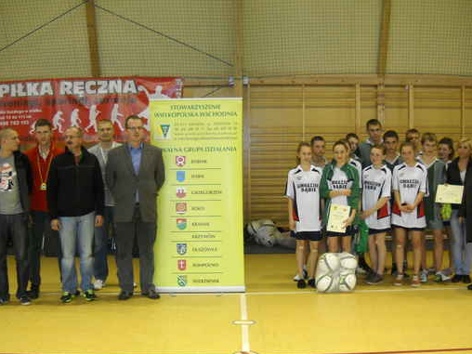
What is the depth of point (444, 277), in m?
6.870
